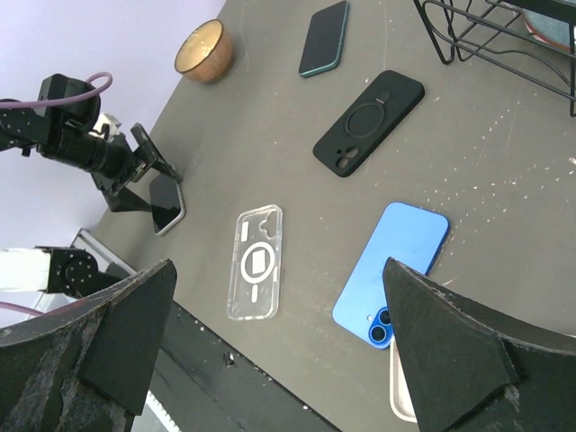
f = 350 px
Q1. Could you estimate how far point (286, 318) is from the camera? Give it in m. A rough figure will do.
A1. 0.41 m.

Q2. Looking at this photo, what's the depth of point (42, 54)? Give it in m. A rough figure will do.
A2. 0.67 m.

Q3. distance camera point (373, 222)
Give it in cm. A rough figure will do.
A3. 40 cm.

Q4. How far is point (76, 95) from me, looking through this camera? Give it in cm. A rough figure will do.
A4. 49 cm.

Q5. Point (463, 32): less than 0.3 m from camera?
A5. No.

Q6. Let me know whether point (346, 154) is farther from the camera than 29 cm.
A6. Yes.

